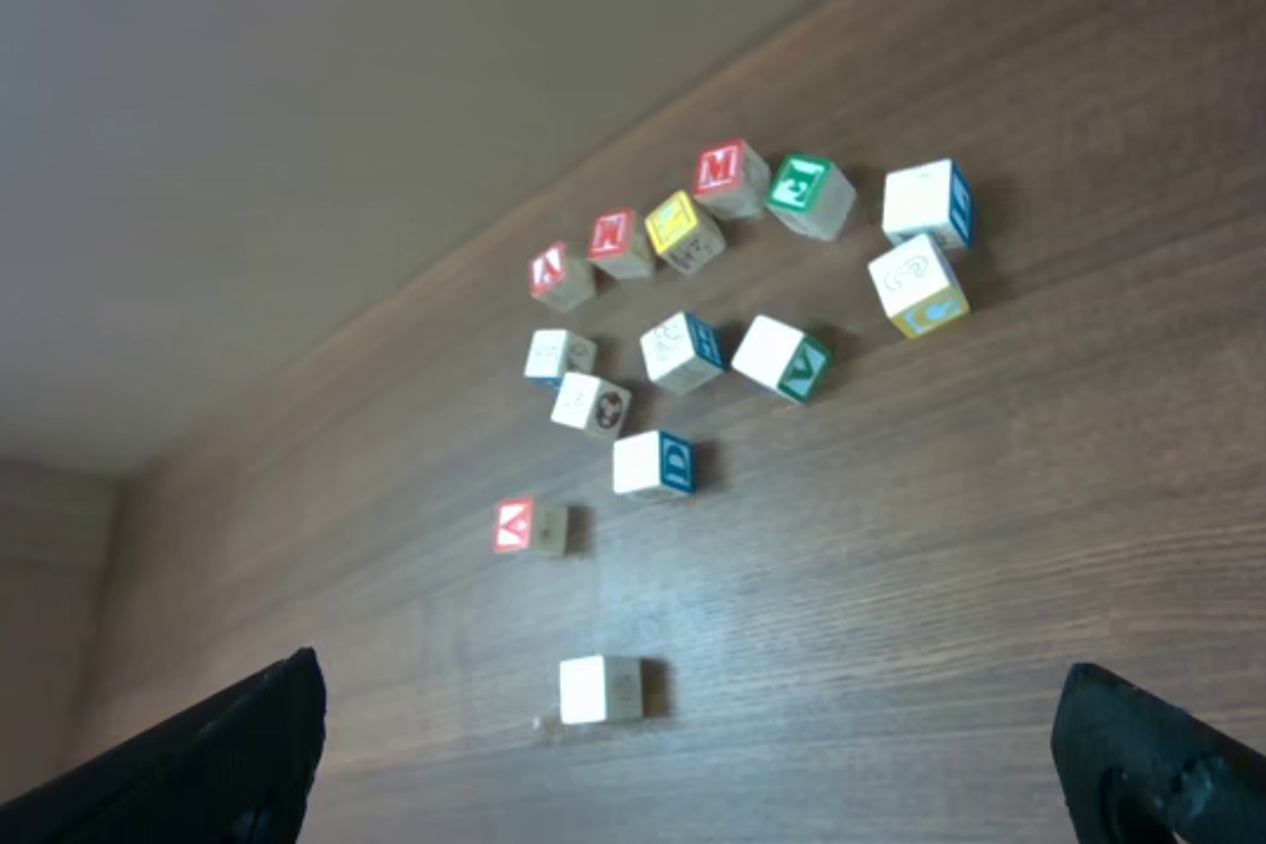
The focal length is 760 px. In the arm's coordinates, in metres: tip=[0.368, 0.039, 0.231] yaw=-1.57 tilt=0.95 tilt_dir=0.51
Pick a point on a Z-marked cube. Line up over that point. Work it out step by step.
Z-marked cube: at (781, 359)
Going straight down, the gripper lands at: (1056, 704)
Gap right in the picture ≈ -0.094 m
Gap up in the picture ≈ 0.155 m
Picture right, in the arm's axes = (cos(yaw), sin(yaw)) = (cos(-1.57), sin(-1.57)) = (0.001, -1.000)
Picture up, in the arm's axes = (-sin(yaw), cos(yaw)) = (1.000, 0.001)
Move = gap right · picture right + gap up · picture up = -0.094 · (0.001, -1.000) + 0.155 · (1.000, 0.001) = (0.155, 0.094) m
Goal = tip + move = (0.368, 0.039) + (0.155, 0.094) = (0.523, 0.133) m
Distance to move = √(0.155² + 0.094²) = 0.181 m
Lined up before moving (within 0.02 m)? 0.181 ≥ 0.02, so no
